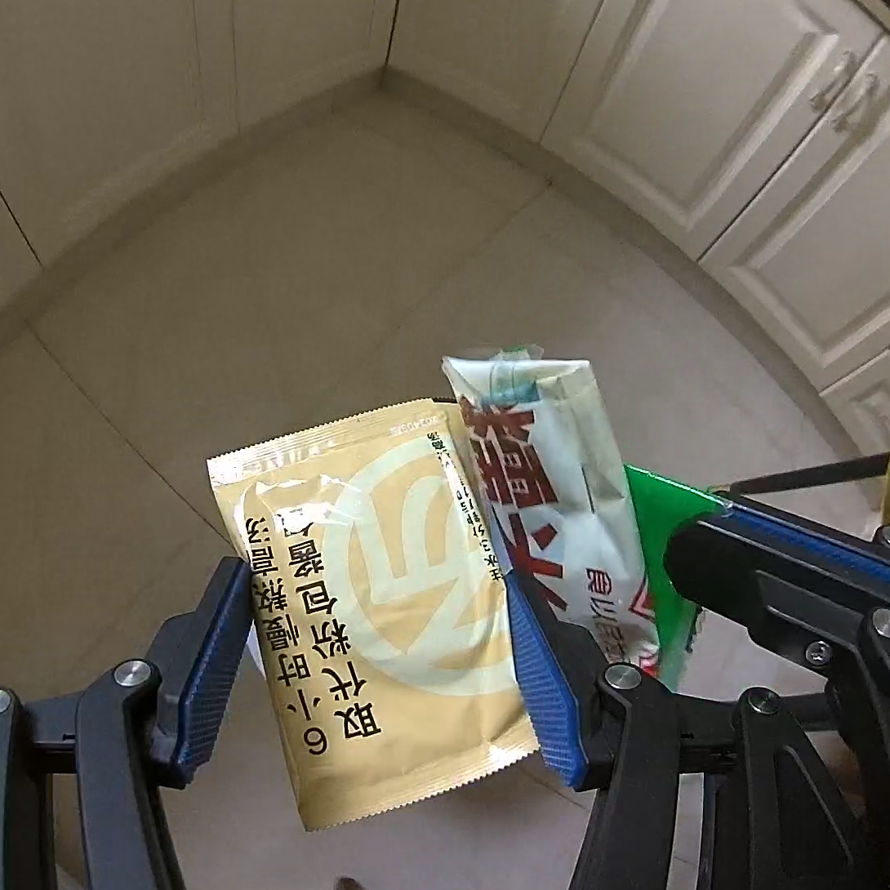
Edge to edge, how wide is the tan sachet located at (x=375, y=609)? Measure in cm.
5.8
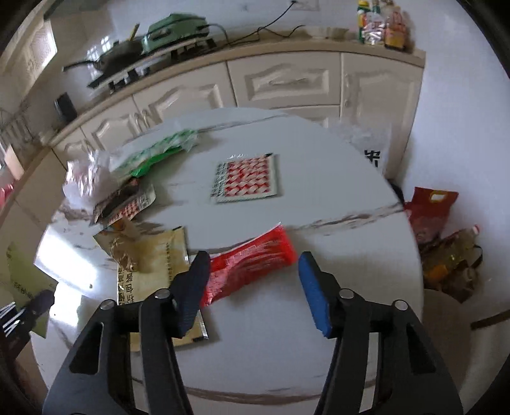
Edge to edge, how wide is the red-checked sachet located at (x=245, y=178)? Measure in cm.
7.1
